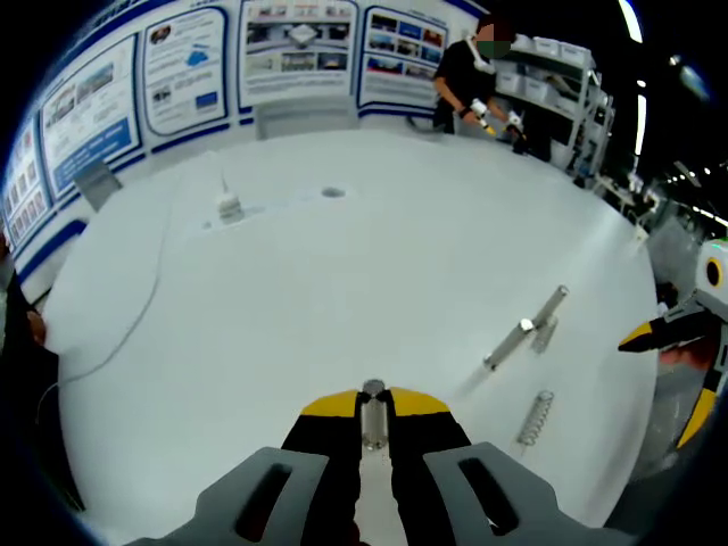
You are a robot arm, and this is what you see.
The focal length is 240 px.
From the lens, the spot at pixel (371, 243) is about 11.3 in away.
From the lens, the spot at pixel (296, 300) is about 8.5 in away.
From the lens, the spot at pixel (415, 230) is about 12.5 in away.
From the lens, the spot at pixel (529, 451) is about 4.7 in away.
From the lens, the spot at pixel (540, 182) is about 26.2 in away.
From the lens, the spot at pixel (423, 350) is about 7.4 in away.
